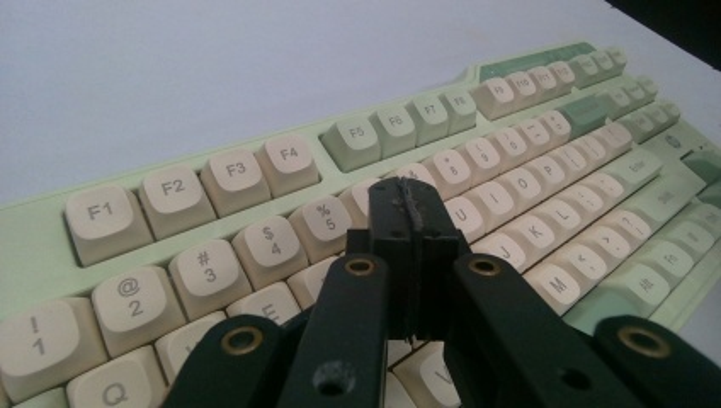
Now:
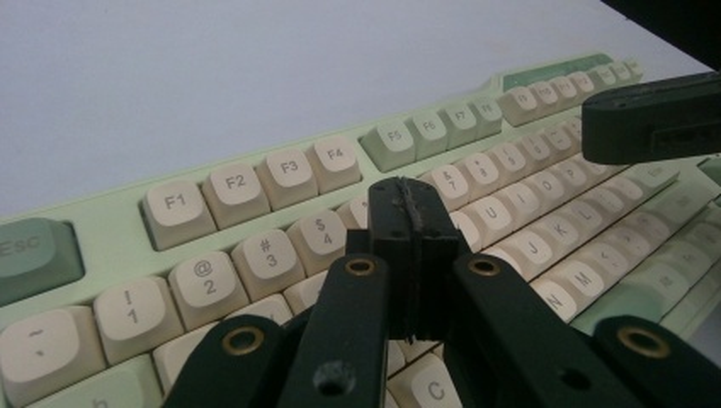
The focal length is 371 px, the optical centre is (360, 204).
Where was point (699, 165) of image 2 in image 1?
[682, 158]
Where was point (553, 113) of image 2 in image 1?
[531, 105]
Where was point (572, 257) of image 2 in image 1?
[547, 261]
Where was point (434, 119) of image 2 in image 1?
[401, 114]
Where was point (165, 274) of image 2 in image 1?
[89, 294]
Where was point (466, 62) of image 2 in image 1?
[445, 52]
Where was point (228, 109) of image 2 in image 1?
[185, 105]
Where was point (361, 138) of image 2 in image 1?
[322, 135]
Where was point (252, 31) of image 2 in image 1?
[216, 20]
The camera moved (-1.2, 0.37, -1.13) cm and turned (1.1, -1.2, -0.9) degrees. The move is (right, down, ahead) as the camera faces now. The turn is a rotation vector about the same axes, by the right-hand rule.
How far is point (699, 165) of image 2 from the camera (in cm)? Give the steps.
Same point in image 1: (682, 158)
Lens distortion: small
Without the rotation = (682, 158) rotated by (-1.1, 1.2, 0.9) degrees = (696, 170)
Shift in y = 170 - 165 = 5 px, too small to triangulate
Depth ~ 21.3 cm
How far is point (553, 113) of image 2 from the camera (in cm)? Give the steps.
Same point in image 1: (531, 105)
Lens distortion: small
Without the rotation = (531, 105) rotated by (-1.1, 1.2, 0.9) degrees = (541, 114)
Shift in x = 541 - 553 = -12 px
Pixels from centre = 541 - 360 = 181 px
Depth = (focal length * move right - pixels from centre * move ahead) / shift = (371 * (-1.2) - 181 * (-1.13)) / (-12) = (-445.2 - (-204.53)) / (-12) = -240.67 / (-12) = 20.1 cm
